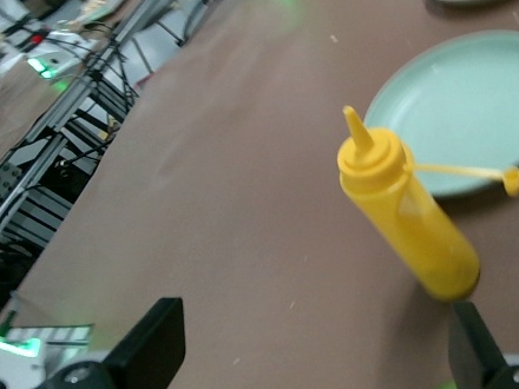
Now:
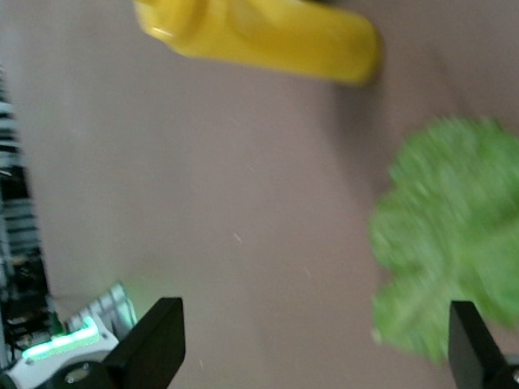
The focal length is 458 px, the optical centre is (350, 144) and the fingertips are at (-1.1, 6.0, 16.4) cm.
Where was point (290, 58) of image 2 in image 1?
[412, 247]
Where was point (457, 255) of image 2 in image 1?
out of view
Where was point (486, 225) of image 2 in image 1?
out of view
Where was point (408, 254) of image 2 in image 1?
out of view
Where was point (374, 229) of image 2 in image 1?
out of view
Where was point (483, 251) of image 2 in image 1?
out of view
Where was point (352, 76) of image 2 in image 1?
[441, 291]
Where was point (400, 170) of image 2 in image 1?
out of view
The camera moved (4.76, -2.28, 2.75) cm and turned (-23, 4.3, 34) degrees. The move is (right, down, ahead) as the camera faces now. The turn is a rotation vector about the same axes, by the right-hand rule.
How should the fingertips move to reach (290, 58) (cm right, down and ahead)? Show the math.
Same point in image 1: (412, 247)
Lens distortion: small
Without the rotation = (412, 247) rotated by (23, -4.3, -34) degrees = (372, 29)
Parallax in x = 372 - 290 = 82 px
Pixels from centre = 372 - 350 = 22 px
Depth = (focal length * move right - pixels from centre * move ahead) / parallax = (458 * 4.76 - 22 * 2.75) / 82 = (2180.08 - 60.5) / 82 = 2119.58 / 82 = 25.8 cm
Right of the camera = (x - centre x) * depth / focal length = (290 - 350) * 25.8 / 458 = -3.4 cm
Down from the camera = (y - centre y) * depth / focal length = (58 - 144) * 25.8 / 458 = -4.8 cm
Offset = (right, down, depth) - fingertips = (-3.4, -4.8, 25.8) - (-1.1, 6.0, 16.4) = (-2.3, -10.8, 9.4) cm
If I closed now, would that point be between the fingertips? no
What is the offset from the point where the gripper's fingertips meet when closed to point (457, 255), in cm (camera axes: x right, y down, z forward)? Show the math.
Same point in image 1: out of view, so can't triangulate
Depth: about 26.5 cm
Right of the camera = (x - centre x) * depth / focal length = (457 - 350) * 26.5 / 458 = 6.2 cm
Down from the camera = (y - centre y) * depth / focal length = (255 - 144) * 26.5 / 458 = 6.4 cm
Offset = (right, down, depth) - fingertips = (6.2, 6.4, 26.5) - (-1.1, 6.0, 16.4) = (7.3, 0.4, 10.1) cm
If I closed now, would that point be between the fingertips? no
